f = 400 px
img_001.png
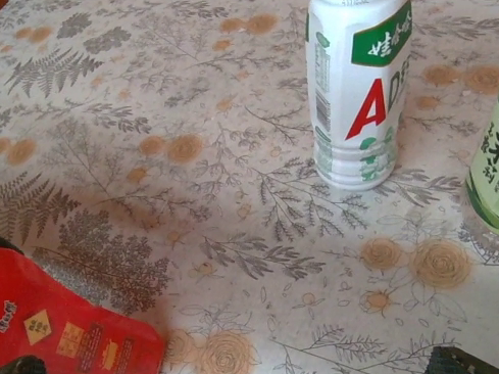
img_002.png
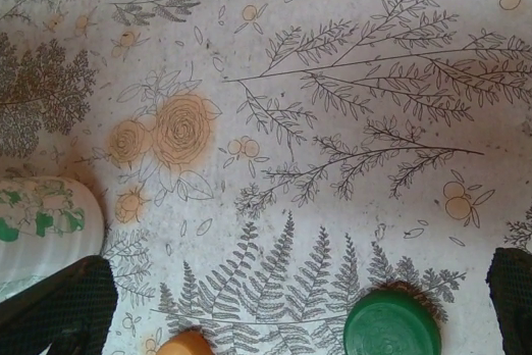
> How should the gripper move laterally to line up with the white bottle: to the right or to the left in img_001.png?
right
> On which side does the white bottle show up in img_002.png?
left
